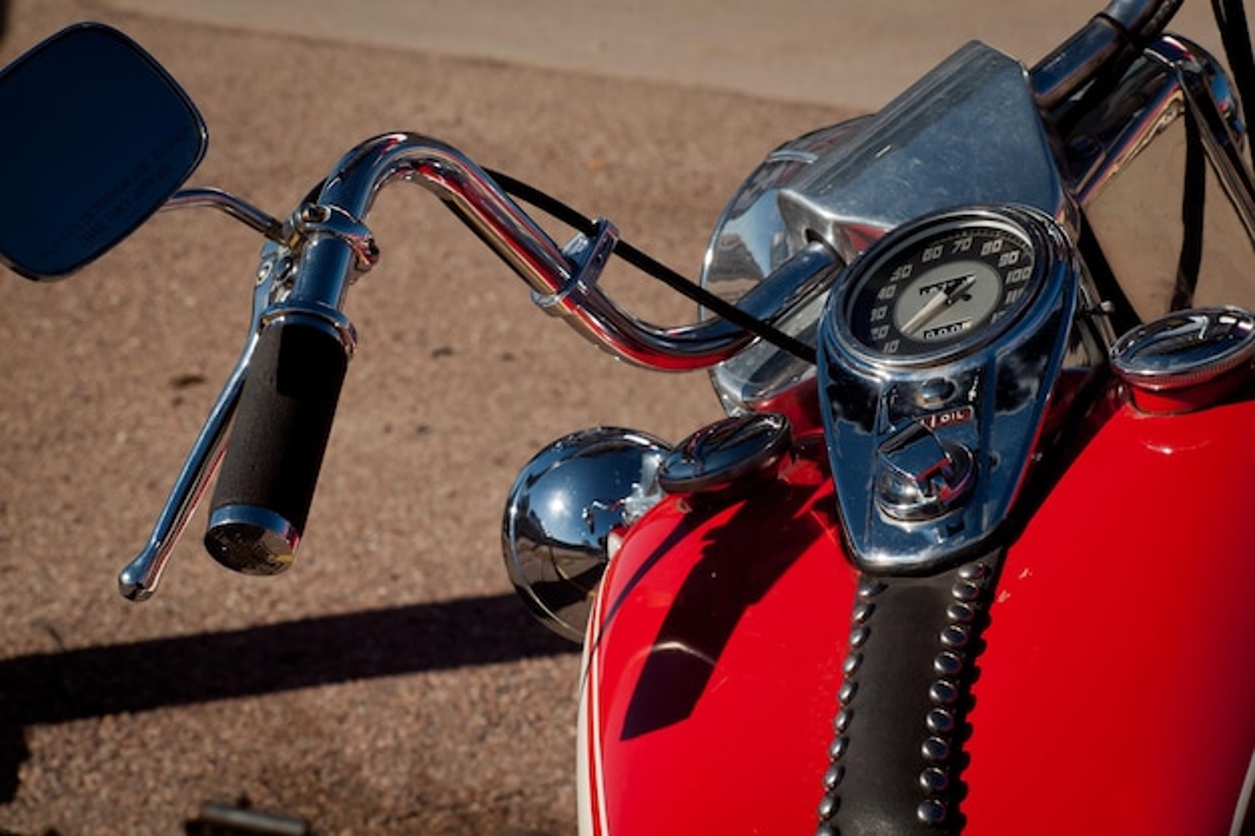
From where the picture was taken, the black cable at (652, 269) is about 1.5 m away.
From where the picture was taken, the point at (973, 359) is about 1.3 m away.
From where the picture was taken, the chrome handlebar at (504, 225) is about 1.4 m away.
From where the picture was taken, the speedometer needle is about 1.3 m away.
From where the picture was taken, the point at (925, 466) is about 1.2 m away.
